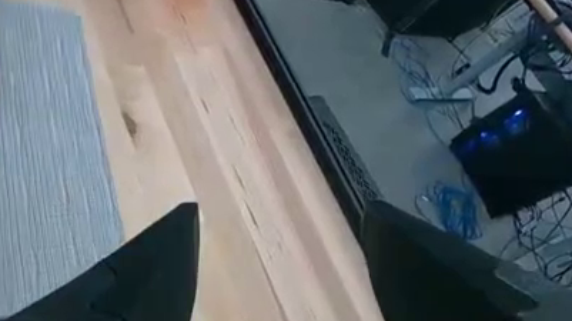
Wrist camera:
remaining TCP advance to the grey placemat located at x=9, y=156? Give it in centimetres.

23.8cm

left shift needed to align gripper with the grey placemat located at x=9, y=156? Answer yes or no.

yes

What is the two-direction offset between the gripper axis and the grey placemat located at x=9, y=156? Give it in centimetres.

18.9cm to the left and 8.6cm down

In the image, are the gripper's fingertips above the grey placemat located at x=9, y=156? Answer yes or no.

no

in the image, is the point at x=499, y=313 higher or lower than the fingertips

lower

